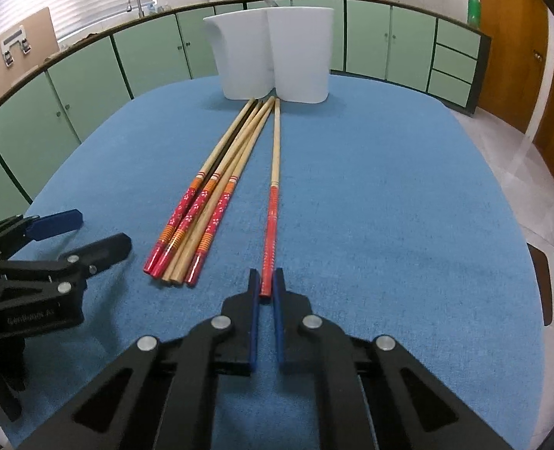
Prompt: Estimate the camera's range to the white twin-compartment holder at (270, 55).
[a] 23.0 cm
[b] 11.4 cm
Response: [a] 23.0 cm

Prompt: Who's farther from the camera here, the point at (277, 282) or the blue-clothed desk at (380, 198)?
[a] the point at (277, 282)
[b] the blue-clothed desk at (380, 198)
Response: [b] the blue-clothed desk at (380, 198)

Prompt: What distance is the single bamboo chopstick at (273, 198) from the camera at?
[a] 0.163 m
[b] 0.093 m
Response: [a] 0.163 m

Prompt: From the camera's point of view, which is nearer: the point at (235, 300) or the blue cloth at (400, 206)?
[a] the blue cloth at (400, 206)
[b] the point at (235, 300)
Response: [b] the point at (235, 300)

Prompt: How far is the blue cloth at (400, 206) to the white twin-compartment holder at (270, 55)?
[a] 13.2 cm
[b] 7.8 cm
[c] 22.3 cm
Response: [c] 22.3 cm

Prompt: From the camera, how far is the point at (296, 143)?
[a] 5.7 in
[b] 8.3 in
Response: [b] 8.3 in

